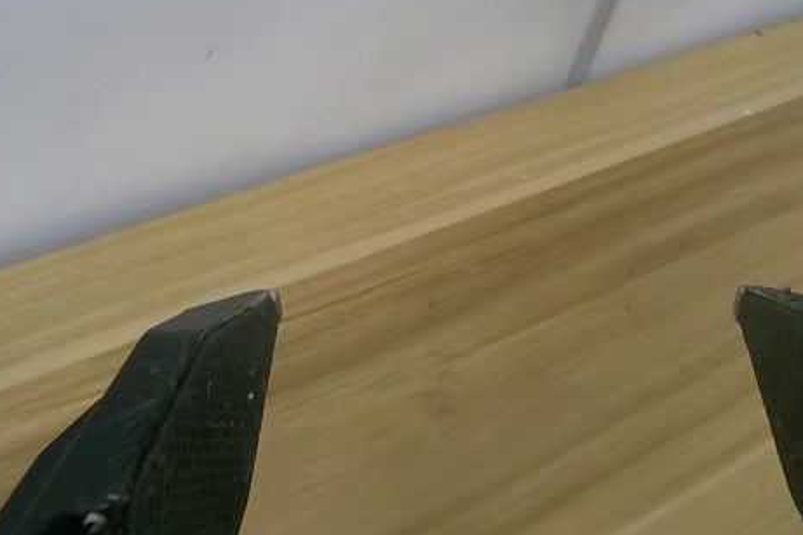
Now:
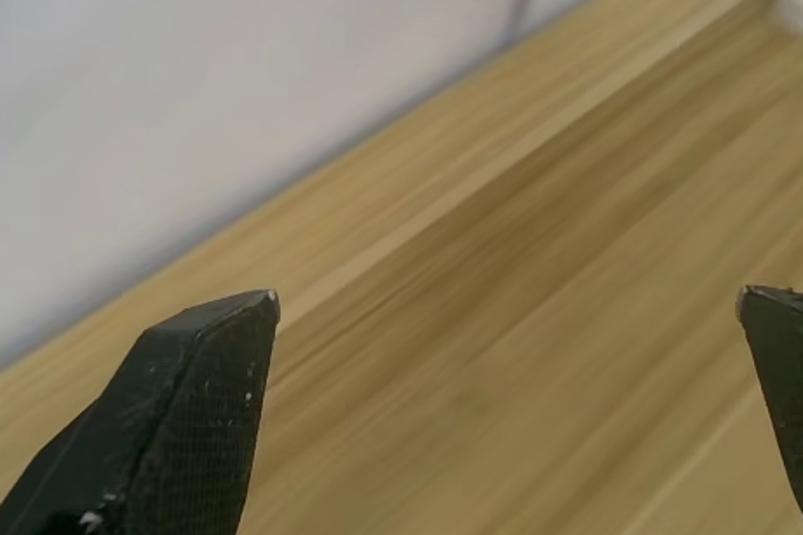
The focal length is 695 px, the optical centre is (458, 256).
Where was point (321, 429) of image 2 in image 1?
[277, 391]
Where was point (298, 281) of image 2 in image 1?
[299, 251]
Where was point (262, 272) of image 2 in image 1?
[268, 235]
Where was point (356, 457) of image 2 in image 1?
[302, 426]
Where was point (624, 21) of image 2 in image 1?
[692, 85]
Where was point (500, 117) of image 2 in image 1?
[543, 146]
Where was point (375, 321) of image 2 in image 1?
[362, 303]
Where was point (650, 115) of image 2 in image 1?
[697, 175]
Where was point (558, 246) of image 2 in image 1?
[567, 275]
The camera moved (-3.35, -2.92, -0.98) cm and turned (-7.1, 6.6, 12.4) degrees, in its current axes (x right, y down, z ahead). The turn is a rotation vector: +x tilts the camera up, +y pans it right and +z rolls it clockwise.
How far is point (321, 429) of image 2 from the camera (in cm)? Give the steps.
Same point in image 1: (277, 391)
Lens distortion: small
With the camera's turn undone = (277, 391) rotated by (7.1, -6.6, -12.4) degrees = (219, 352)
Parallax in x = 219 - 321 = -102 px
Pixels from centre = 219 - 458 = -239 px
Depth = (focal length * move right - pixels from centre * move ahead) / parallax = (695 * (-3.35) - (-239) * (-0.98)) / (-102) = (-2328.25 - 234.22) / (-102) = -2562.47 / (-102) = 25.1 cm
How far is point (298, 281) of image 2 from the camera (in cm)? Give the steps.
Same point in image 1: (299, 251)
Lens distortion: small
With the camera's turn undone = (299, 251) rotated by (7.1, -6.6, -12.4) degrees = (205, 208)
Parallax in x = 205 - 298 = -93 px
Pixels from centre = 205 - 458 = -253 px
Depth = (focal length * move right - pixels from centre * move ahead) / parallax = (695 * (-3.35) - (-253) * (-0.98)) / (-93) = (-2328.25 - 247.94) / (-93) = -2576.19 / (-93) = 27.7 cm
